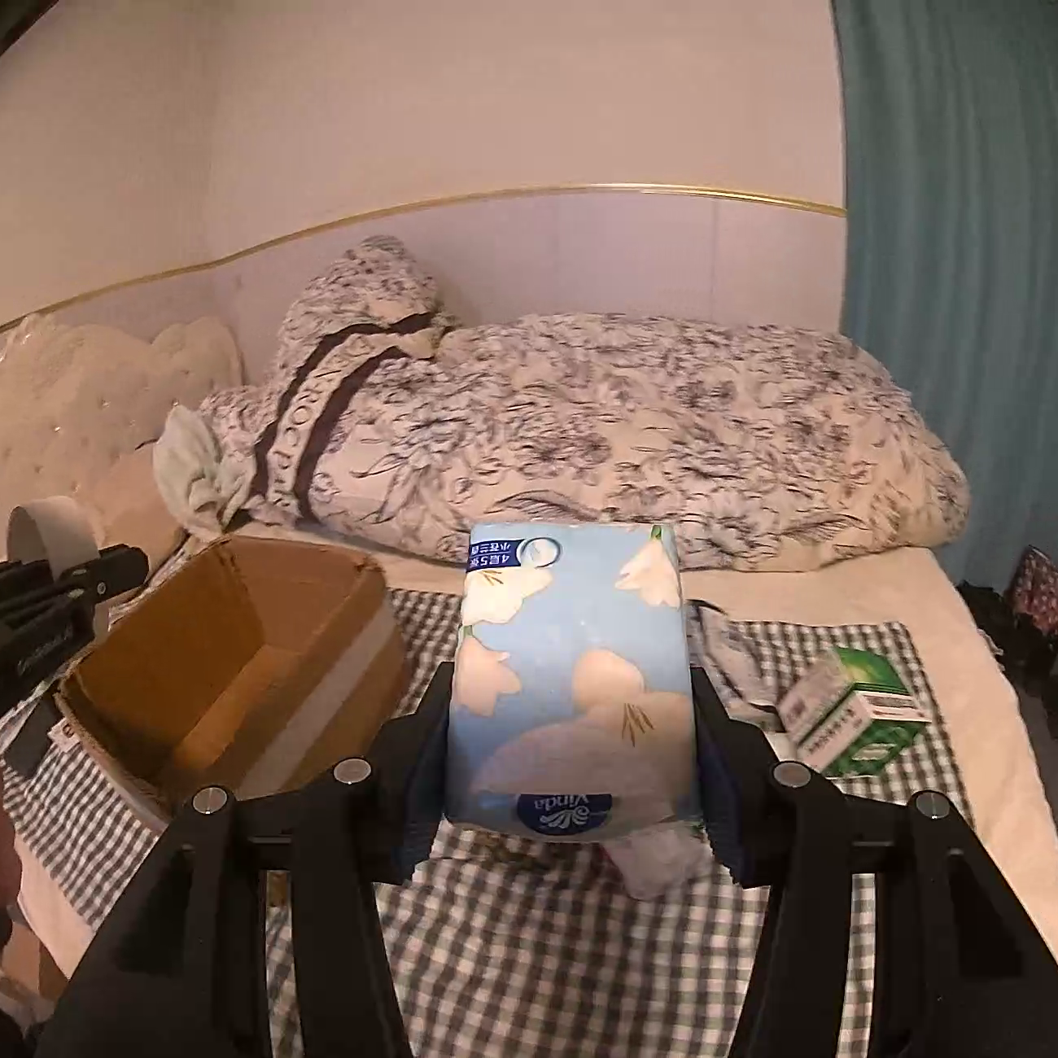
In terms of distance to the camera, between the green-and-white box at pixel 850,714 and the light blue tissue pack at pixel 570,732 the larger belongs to the green-and-white box.
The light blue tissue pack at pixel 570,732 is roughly 0.049 m across.
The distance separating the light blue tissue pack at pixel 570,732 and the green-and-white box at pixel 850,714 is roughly 0.312 m.
